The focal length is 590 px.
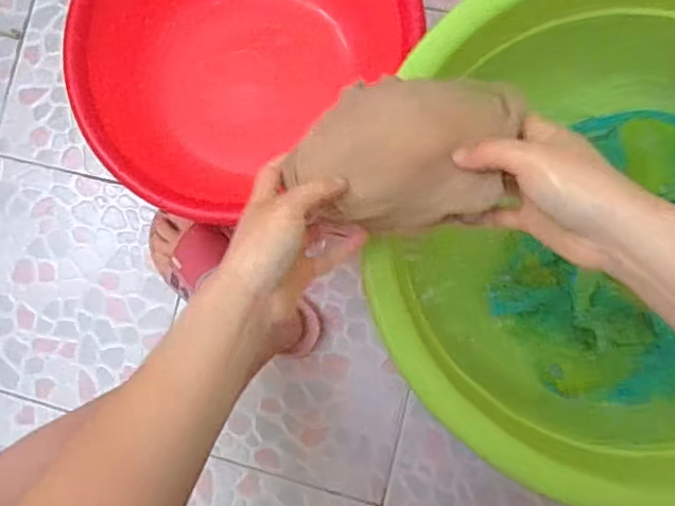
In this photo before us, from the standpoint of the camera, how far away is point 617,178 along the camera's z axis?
1.178 feet

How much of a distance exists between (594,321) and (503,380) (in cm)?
10.2

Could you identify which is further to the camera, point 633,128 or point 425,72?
point 633,128

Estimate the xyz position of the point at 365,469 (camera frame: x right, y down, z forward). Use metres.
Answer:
(0.028, 0.251, 0.704)

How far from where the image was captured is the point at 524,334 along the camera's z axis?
0.617 meters

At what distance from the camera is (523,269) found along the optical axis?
0.608 m

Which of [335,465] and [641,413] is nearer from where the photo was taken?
[641,413]

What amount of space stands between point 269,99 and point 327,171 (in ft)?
0.959

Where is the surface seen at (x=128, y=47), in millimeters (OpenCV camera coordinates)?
(-228, -224, 614)

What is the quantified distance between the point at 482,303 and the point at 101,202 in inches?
18.66

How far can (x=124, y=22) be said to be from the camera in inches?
23.90

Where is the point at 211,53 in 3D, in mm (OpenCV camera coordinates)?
(-147, -231, 664)

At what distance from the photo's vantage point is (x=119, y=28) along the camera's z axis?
60.5cm

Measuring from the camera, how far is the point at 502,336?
62.0 cm

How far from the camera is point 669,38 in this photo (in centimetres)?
59.7

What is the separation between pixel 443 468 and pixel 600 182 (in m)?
0.446

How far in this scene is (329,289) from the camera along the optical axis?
718 mm

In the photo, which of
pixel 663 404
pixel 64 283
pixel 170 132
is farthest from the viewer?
pixel 64 283

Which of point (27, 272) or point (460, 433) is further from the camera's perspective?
point (27, 272)

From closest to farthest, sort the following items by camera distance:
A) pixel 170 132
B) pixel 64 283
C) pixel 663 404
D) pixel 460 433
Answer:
pixel 460 433 → pixel 663 404 → pixel 170 132 → pixel 64 283

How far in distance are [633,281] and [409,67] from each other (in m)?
0.273

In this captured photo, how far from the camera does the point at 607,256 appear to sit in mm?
361

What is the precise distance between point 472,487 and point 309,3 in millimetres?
575
